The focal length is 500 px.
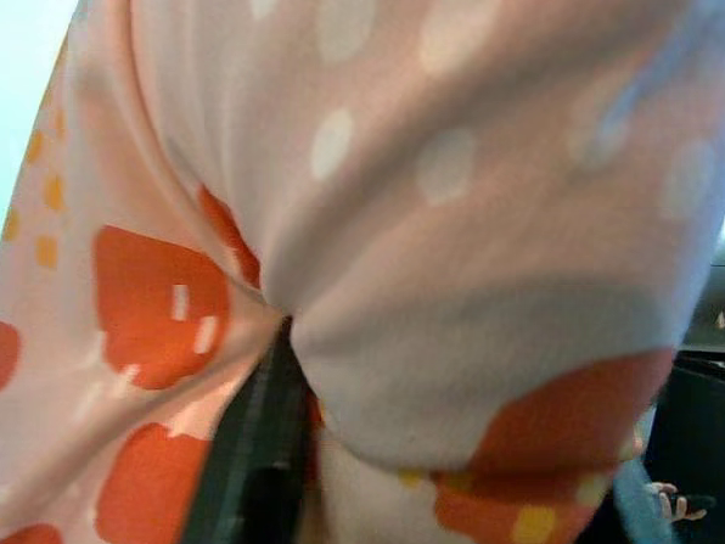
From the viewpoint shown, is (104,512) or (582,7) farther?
(104,512)

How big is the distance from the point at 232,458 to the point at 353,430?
0.019 meters

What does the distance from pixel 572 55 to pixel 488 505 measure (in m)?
0.061

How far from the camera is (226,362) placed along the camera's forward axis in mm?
101

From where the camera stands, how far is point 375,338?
0.201 ft

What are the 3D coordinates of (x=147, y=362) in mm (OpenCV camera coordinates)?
(-45, 19, 105)

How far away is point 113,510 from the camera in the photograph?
0.327ft

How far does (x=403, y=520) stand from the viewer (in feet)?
0.216

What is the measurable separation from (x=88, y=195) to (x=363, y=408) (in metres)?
0.081

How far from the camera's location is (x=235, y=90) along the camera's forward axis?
0.065 meters

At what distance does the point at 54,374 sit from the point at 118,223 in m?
0.041

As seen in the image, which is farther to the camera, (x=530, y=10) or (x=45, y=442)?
(x=45, y=442)

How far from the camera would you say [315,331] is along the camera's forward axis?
0.222ft

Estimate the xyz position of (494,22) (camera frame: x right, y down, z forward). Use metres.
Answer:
(0.018, -0.034, 0.066)

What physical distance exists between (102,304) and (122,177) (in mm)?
29

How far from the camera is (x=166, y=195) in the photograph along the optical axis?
9.9 cm

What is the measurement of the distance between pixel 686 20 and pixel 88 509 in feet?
0.459

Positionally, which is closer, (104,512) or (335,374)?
(335,374)

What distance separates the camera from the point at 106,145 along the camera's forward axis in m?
0.101

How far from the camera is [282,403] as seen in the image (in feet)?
0.245

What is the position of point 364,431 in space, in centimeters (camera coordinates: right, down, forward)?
(0.0, 2.1, 6.7)
